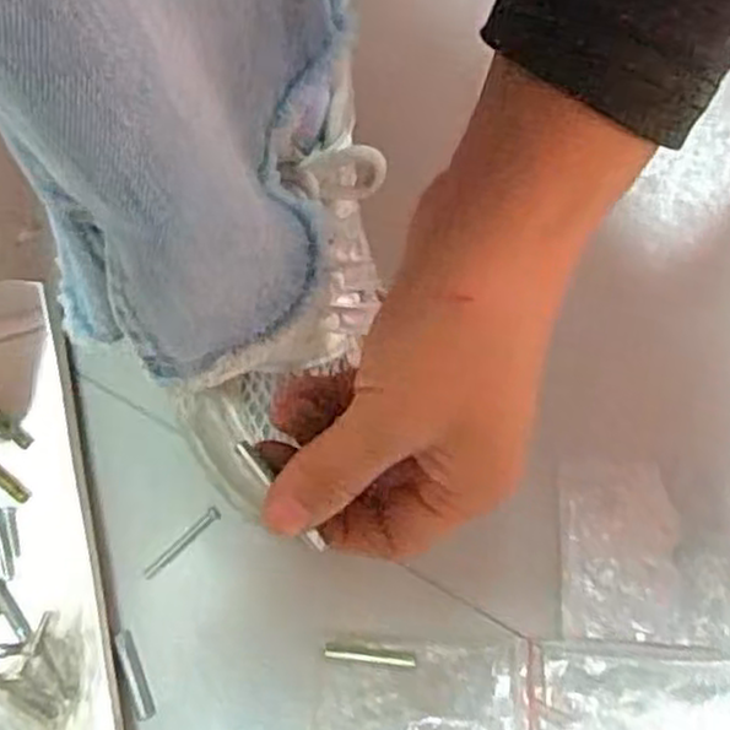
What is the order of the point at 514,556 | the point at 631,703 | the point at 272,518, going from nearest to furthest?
1. the point at 272,518
2. the point at 631,703
3. the point at 514,556

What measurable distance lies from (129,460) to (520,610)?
17.4 cm

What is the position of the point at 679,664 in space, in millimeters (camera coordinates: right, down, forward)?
(117, 111, 343)

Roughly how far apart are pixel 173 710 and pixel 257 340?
194 millimetres

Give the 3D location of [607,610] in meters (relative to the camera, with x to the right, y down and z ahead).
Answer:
(0.095, 0.096, 0.359)

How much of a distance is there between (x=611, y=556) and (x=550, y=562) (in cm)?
2.4

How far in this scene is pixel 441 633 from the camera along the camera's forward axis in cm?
35.9

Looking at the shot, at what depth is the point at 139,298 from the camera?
0.633 ft

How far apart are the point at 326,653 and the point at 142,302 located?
0.670 feet

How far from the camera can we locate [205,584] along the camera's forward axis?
372 mm

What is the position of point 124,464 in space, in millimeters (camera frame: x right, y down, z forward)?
(-103, 42, 393)

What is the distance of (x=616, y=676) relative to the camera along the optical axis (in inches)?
13.53

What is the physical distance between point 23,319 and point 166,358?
8.20 inches

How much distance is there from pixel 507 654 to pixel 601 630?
0.123ft

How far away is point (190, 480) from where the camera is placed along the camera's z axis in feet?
1.277

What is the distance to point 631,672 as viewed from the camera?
34.3cm

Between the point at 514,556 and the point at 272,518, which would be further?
the point at 514,556

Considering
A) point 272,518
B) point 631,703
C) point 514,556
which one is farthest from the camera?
point 514,556

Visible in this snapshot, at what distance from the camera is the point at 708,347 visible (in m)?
0.397

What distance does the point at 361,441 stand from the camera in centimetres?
23.7

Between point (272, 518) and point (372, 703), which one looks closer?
point (272, 518)

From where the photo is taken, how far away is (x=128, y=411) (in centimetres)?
40.0
